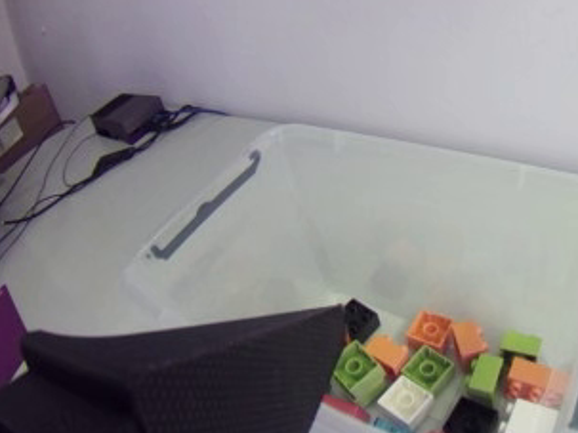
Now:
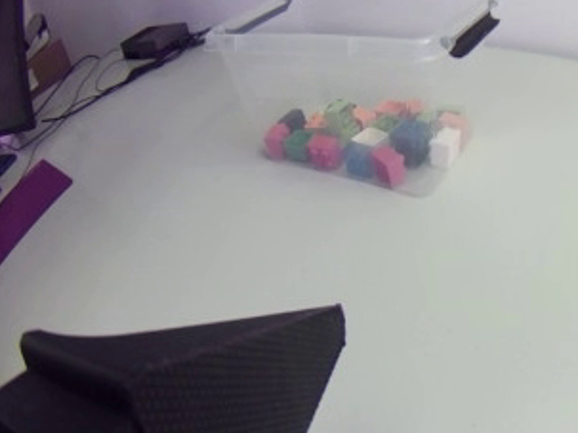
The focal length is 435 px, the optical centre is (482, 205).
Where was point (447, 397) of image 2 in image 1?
out of view
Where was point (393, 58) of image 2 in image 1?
out of view
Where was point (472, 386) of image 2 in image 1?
out of view
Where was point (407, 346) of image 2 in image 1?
out of view
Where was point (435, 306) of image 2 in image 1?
out of view
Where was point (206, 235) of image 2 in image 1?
out of view
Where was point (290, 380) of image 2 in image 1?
on the gripper
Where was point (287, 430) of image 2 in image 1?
on the gripper
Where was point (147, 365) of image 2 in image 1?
on the gripper
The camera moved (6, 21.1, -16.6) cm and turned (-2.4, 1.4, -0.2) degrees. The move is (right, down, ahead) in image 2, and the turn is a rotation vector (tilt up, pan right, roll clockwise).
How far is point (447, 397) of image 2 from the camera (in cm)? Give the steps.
Same point in image 1: out of view, so can't triangulate
Depth ≈ 28.5 cm
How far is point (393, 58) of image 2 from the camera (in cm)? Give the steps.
Same point in image 1: out of view, so can't triangulate
Depth ≈ 30.7 cm
